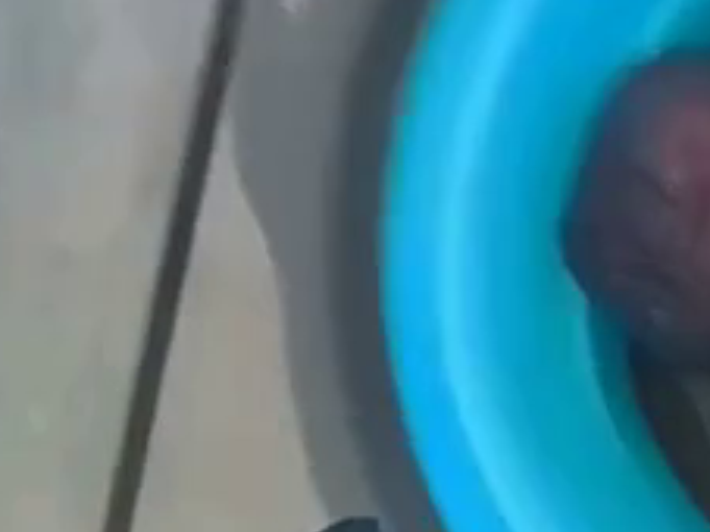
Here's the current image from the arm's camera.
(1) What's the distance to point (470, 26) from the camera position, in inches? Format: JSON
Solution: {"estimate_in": 7.1}
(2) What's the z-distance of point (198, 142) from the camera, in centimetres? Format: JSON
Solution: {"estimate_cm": 196.4}
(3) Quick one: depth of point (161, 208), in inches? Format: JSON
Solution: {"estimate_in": 78.5}
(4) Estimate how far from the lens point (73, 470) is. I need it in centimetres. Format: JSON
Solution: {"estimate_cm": 198.9}
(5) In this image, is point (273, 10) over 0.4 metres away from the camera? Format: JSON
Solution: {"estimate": false}
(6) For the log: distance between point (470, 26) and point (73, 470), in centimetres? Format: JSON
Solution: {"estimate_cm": 193.1}
